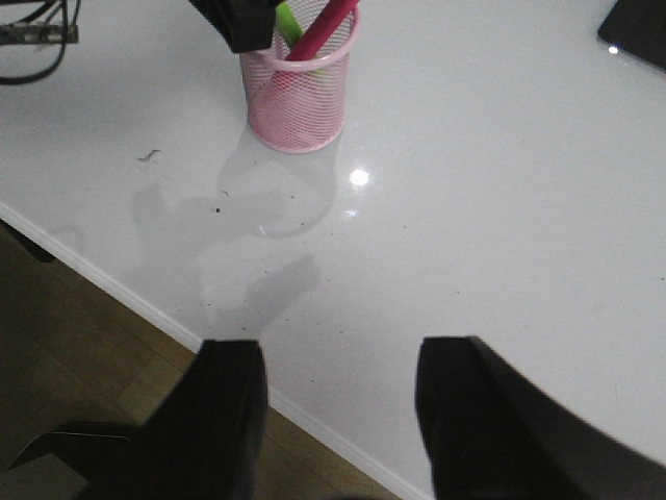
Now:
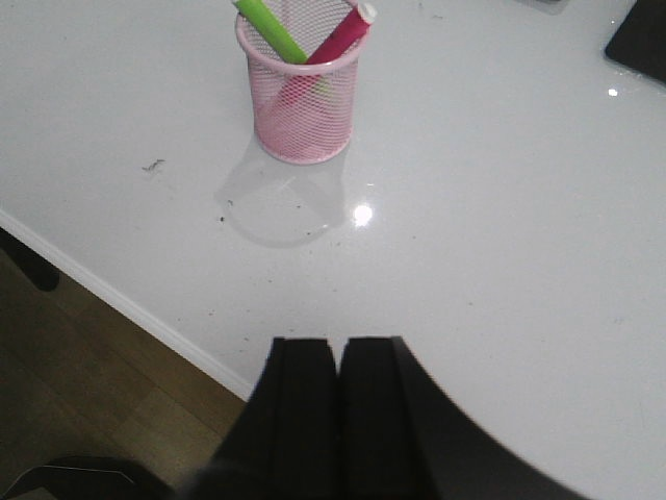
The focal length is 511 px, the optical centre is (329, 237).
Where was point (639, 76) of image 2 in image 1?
[631, 59]
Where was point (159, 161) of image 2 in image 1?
[154, 152]
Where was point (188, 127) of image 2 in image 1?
[182, 116]
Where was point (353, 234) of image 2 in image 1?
[345, 225]
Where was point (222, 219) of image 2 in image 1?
[217, 210]
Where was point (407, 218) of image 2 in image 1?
[398, 207]
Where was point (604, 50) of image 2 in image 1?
[597, 31]
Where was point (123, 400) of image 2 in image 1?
[125, 368]
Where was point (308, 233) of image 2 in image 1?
[302, 224]
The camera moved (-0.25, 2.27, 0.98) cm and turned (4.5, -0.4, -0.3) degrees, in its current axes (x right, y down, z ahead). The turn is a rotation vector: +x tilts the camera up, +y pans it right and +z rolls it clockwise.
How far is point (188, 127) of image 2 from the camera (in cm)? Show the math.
In image 1: (182, 116)
Lens distortion: small
Without the rotation = (182, 116) rotated by (-4.5, 0.4, 0.3) degrees = (189, 157)
Parallax in y = 157 − 127 = 30 px
Pixels from centre = 157 − 237 = -80 px
Depth = (focal length × move down − pixels from centre × move ahead) ÷ parallax = (511 × 2.27 − (-80) × 0.98) ÷ 30 = (1159.97 − (-78.4)) ÷ 30 = 1238.37 ÷ 30 = 41.3 cm
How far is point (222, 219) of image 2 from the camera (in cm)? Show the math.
In image 1: (217, 210)
Lens distortion: small
Without the rotation = (217, 210) rotated by (-4.5, 0.4, 0.3) degrees = (221, 250)
Parallax in y = 250 − 219 = 31 px
Pixels from centre = 250 − 237 = 13 px
Depth = (focal length × move down − pixels from centre × move ahead) ÷ parallax = (511 × 2.27 − 13 × 0.98) ÷ 31 = (1159.97 − 12.74) ÷ 31 = 1147.23 ÷ 31 = 37.0 cm
